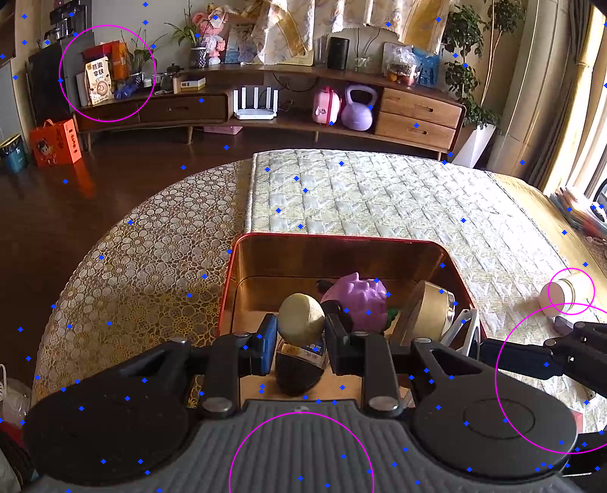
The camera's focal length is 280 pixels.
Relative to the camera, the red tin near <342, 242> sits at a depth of twenty-three centimetres.
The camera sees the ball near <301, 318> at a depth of fourteen centimetres.
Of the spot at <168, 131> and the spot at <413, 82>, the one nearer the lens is the spot at <413, 82>.
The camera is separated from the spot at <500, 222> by thirty-nine centimetres.
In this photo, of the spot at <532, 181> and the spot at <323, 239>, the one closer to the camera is the spot at <323, 239>.
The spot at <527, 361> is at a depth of eleven centimetres.
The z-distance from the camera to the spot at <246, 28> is one hundred twenty-nine centimetres.
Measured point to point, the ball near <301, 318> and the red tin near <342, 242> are ten centimetres apart.
